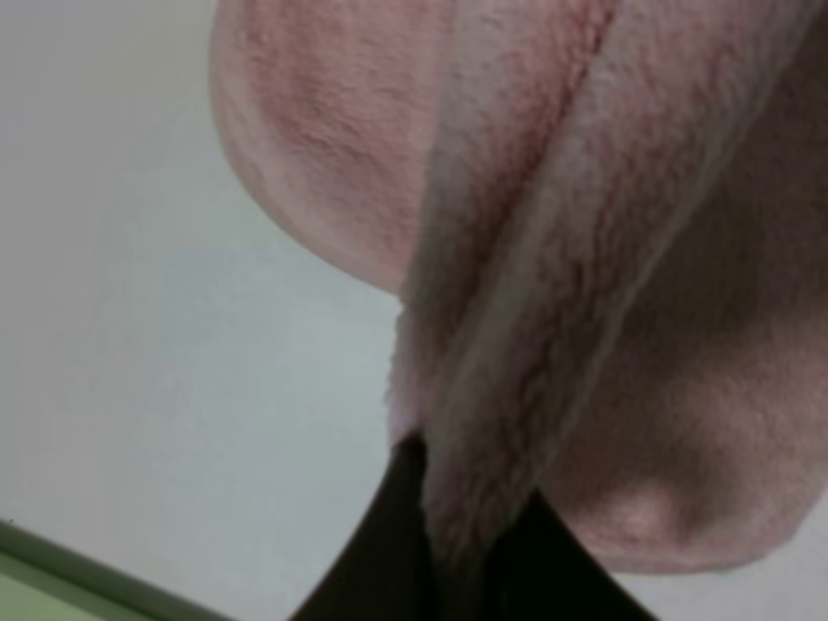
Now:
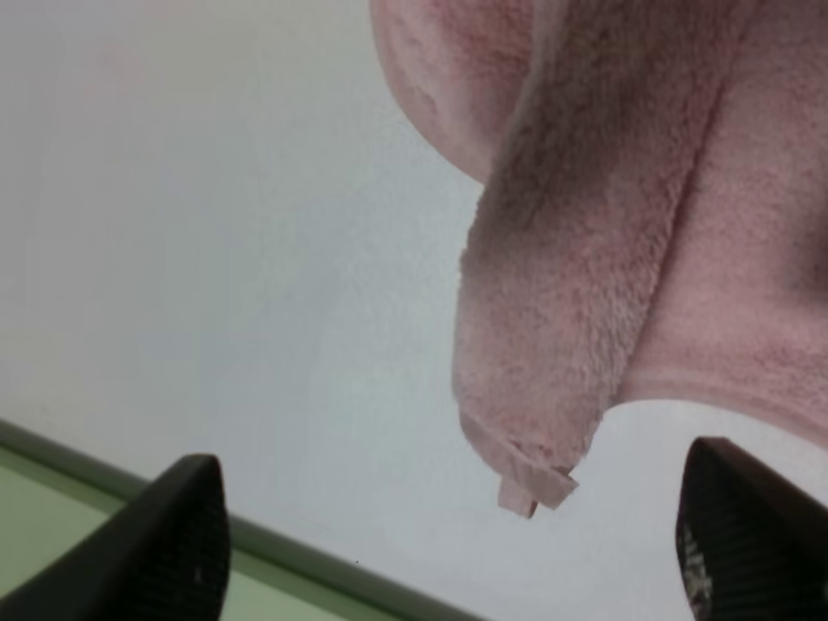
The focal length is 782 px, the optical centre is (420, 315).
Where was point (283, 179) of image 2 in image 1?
[122, 221]
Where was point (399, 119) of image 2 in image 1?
[229, 180]
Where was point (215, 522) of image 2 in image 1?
on the gripper
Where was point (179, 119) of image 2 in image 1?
[26, 158]
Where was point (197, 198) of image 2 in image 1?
[39, 231]
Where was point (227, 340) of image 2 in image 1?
[60, 366]
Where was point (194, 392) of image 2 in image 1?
[25, 414]
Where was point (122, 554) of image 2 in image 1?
on the gripper
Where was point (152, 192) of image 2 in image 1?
out of view
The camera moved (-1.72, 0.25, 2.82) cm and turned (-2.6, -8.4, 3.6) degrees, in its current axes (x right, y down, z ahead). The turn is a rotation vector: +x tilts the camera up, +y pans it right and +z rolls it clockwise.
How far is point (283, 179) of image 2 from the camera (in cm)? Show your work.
In image 1: (122, 221)
Lens distortion: small
Corrected for the turn = (122, 221) rotated by (2.6, 8.4, -3.6) degrees = (240, 204)
Disparity in x = 240 - 283 = -43 px
Pixels from centre = 240 - 420 = -180 px
Depth = (focal length × move right - pixels from centre × move ahead) / disparity = (782 × (-1.72) - (-180) × 2.82) / (-43) = (-1345.04 - (-507.6)) / (-43) = -837.44 / (-43) = 19.5 cm
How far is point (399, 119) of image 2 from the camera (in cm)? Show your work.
In image 1: (229, 180)
Lens distortion: small
Corrected for the turn = (229, 180) rotated by (2.6, 8.4, -3.6) degrees = (337, 156)
Disparity in x = 337 - 399 = -62 px
Pixels from centre = 337 - 420 = -83 px
Depth = (focal length × move right - pixels from centre × move ahead) / disparity = (782 × (-1.72) - (-83) × 2.82) / (-62) = (-1345.04 - (-234.06)) / (-62) = -1110.98 / (-62) = 17.9 cm
